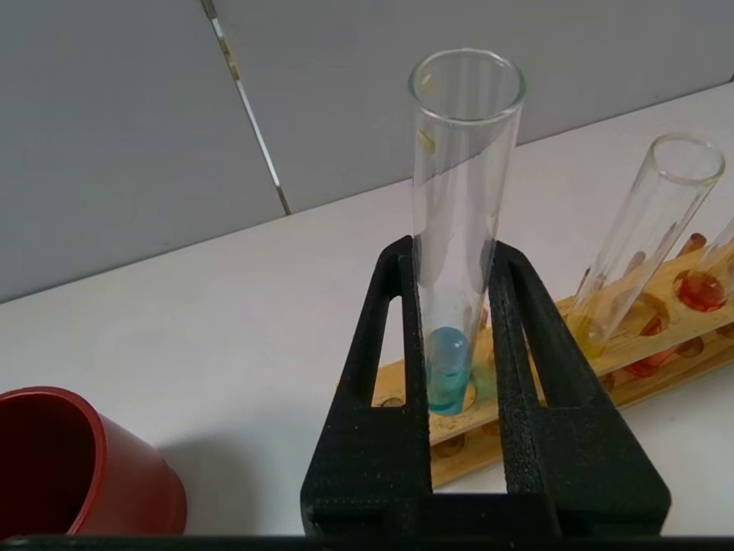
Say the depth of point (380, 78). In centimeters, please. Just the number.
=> 31.6
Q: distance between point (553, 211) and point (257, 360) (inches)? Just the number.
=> 9.2
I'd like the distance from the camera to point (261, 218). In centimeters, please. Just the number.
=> 38.3
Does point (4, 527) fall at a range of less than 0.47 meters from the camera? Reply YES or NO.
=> YES
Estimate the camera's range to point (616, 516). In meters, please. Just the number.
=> 0.063
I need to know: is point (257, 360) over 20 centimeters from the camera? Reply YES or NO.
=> YES
